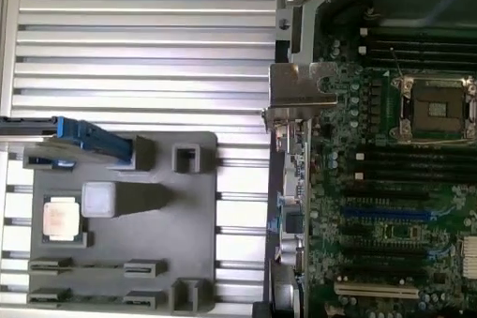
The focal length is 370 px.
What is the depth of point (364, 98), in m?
0.406
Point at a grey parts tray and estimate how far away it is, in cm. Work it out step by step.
Location: (165, 245)
Opposite edges: (32, 217), (214, 222)
Apparent size = sqrt((214 - 32)^2 + (222 - 217)^2) = 182 px
Physical size ≈ 21.3 cm
Distance = focal length * physical size / apparent size = 370 * 21.3 / 182 = 43.3 cm
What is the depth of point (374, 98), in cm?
39.9
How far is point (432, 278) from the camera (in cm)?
39.2
